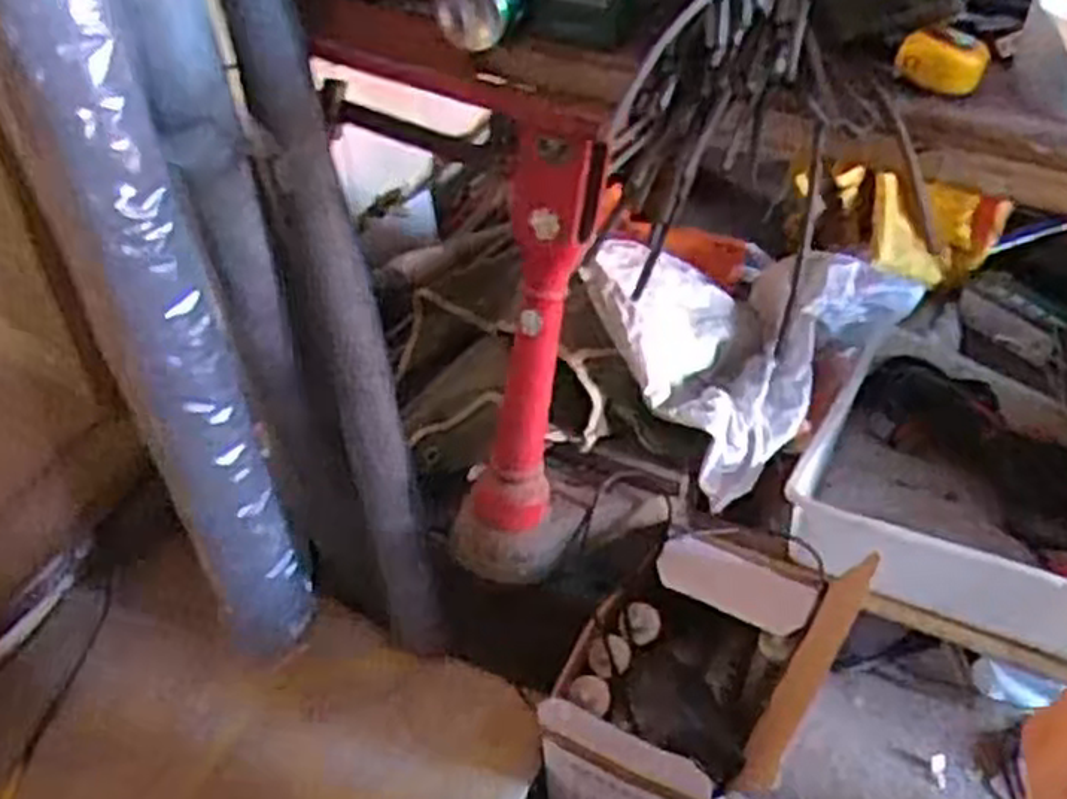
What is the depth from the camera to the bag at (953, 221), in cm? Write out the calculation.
Edges: (870, 214), (1011, 213)
Physical size across the view ≈ 23.7 cm
Size in pixels = √((1011 − 870)² + (214 − 213)²) = 141 px
Focal length ≈ 1050 px
Distance = focal length × physical size / size in pixels = 1050 × 23.7 / 141 = 176.5 cm
